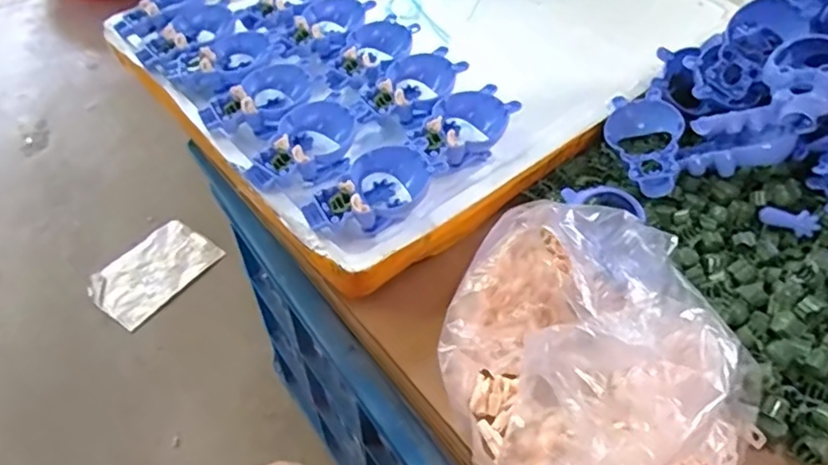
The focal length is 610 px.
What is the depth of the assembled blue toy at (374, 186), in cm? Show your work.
Endpoints: (315, 230), (411, 149)
Actual size ≈ 9.1 cm
Apparent size = √((411 - 315)² + (230 - 149)²) = 126 px
Distance from the camera = focal length · actual size / apparent size = 610 · 9.1 / 126 = 44.1 cm
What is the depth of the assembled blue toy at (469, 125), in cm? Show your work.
Endpoints: (434, 176), (515, 101)
Actual size ≈ 8.9 cm
Apparent size = √((515 - 434)² + (176 - 101)²) = 110 px
Distance from the camera = focal length · actual size / apparent size = 610 · 8.9 / 110 = 49.4 cm
